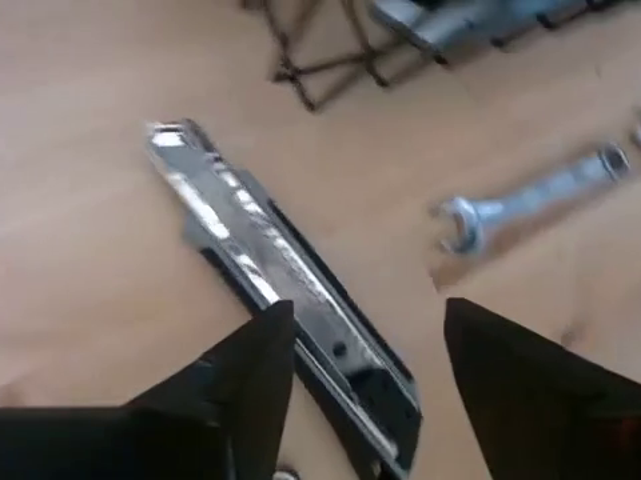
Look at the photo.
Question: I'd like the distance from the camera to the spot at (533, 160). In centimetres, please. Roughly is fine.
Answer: Approx. 21 cm

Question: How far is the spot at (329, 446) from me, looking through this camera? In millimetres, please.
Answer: Approx. 160 mm

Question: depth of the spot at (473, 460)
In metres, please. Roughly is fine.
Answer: Approx. 0.18 m

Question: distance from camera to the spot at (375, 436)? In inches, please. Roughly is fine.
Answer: Approx. 6 in

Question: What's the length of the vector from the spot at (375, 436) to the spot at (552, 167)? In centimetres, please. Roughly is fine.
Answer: Approx. 16 cm

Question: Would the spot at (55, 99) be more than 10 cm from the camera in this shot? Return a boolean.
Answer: True

